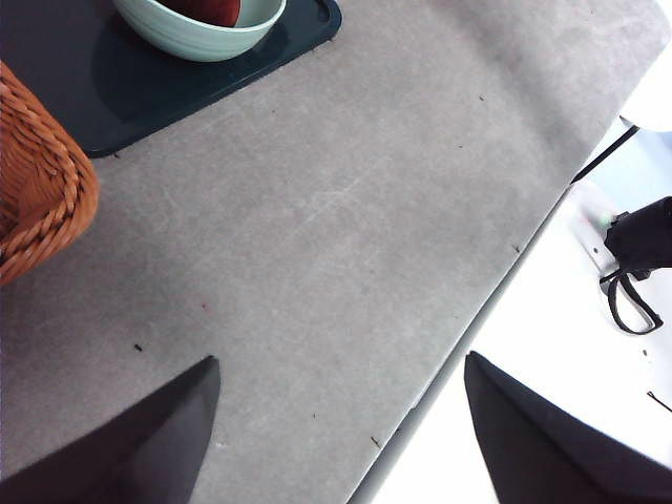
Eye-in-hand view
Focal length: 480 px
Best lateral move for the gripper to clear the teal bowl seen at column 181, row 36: right.
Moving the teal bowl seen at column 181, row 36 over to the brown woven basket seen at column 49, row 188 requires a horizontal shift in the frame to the left.
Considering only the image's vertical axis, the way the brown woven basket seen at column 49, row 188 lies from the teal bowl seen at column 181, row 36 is down.
